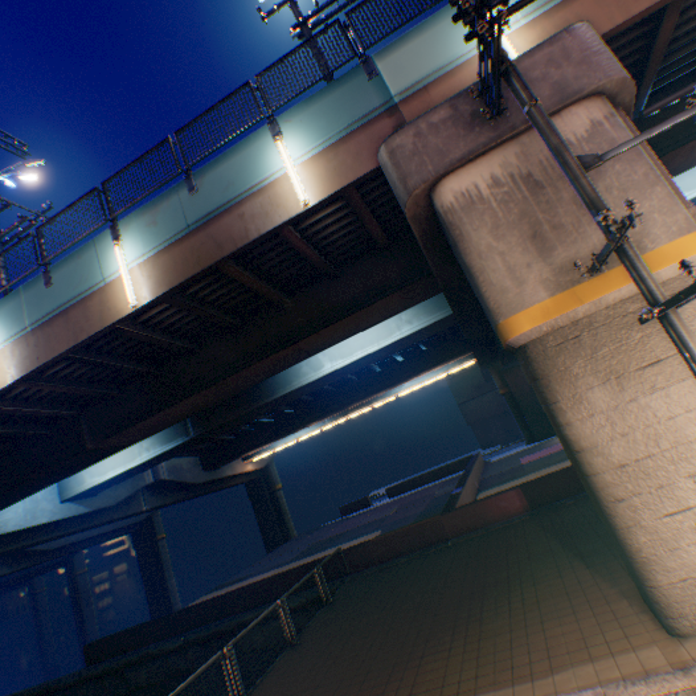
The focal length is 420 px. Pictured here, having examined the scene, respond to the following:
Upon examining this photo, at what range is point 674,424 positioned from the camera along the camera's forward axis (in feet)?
19.8

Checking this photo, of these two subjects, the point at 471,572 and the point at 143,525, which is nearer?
the point at 471,572

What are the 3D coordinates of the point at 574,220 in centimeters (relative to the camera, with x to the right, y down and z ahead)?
(369, -209, 675)

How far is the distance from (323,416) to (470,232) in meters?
24.1

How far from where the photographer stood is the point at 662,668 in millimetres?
5358

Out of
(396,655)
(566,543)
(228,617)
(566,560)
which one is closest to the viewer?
(396,655)

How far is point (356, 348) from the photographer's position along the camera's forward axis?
1794 cm

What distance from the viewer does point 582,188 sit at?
5160mm

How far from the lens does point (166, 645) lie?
18.4 meters

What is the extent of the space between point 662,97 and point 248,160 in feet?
34.3

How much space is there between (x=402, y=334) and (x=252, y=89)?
1028 cm

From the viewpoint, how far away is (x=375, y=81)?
9136 mm

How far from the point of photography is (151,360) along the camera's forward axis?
14.1 m

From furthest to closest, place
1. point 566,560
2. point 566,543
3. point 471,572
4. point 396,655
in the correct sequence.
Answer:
point 471,572, point 566,543, point 566,560, point 396,655

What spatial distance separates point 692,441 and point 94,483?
2421cm

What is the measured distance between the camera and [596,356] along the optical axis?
647 centimetres

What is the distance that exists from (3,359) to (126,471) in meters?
11.3

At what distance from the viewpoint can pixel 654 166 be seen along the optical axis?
6904 mm

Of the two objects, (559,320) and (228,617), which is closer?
(559,320)

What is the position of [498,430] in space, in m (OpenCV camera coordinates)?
(17.69, 9.59, 49.78)

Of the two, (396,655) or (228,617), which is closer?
(396,655)

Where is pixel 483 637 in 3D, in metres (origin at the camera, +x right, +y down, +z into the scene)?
(2.51, 5.31, 7.93)

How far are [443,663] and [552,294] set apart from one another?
668 centimetres
